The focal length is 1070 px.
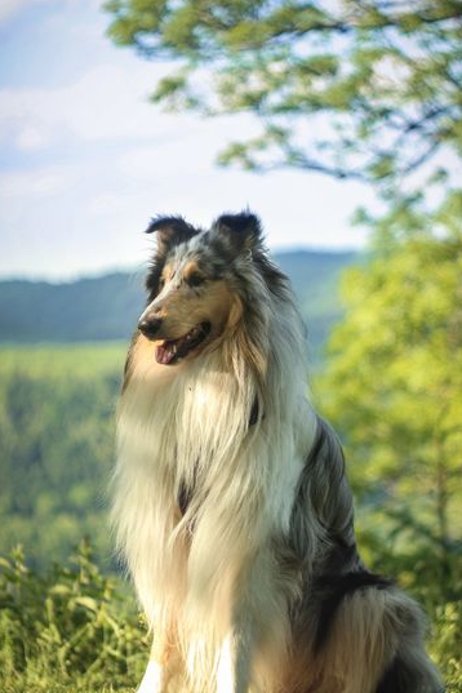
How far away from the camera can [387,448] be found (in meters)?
23.6

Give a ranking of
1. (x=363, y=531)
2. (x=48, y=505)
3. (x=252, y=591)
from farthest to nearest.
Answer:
(x=48, y=505), (x=363, y=531), (x=252, y=591)

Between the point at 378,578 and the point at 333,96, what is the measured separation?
5980mm

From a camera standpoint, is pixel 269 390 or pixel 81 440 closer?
pixel 269 390

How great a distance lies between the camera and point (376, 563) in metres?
8.23

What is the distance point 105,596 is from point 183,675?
1806 mm

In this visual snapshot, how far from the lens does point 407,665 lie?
16.2ft

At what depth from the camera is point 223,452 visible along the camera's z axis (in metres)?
4.56

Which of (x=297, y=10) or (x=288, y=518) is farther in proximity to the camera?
(x=297, y=10)

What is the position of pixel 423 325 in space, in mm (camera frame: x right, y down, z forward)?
(3973, -422, 22202)

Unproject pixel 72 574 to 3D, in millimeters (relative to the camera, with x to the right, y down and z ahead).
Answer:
(-1014, 1464, 6821)

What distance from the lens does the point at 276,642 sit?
4633mm

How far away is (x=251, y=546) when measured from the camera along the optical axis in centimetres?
453

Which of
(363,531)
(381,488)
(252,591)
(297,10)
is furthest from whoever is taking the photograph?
(381,488)

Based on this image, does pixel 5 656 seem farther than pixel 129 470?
Yes

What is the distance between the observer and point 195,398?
4.61m

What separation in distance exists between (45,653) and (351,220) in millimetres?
7060

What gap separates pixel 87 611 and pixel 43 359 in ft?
173

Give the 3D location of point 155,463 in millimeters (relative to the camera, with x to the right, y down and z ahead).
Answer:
(-335, 521, 4741)

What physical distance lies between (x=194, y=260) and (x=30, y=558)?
141 inches

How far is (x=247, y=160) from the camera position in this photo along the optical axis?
10.6 m

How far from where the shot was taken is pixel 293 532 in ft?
15.5

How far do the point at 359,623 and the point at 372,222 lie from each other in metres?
7.55
